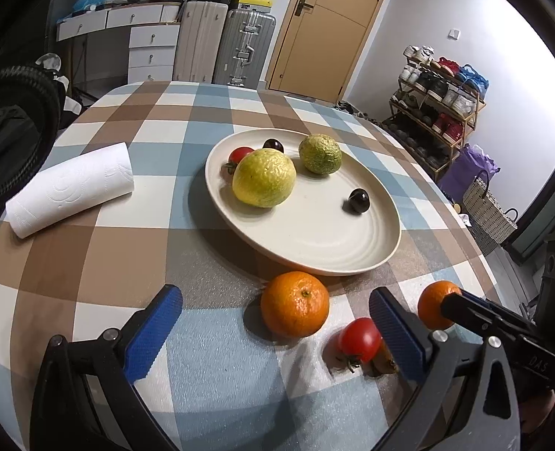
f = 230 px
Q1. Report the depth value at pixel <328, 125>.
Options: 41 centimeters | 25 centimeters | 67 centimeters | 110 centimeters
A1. 41 centimeters

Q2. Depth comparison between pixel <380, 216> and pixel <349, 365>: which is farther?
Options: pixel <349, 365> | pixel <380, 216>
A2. pixel <380, 216>

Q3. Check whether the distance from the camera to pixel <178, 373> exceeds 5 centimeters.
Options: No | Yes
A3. Yes

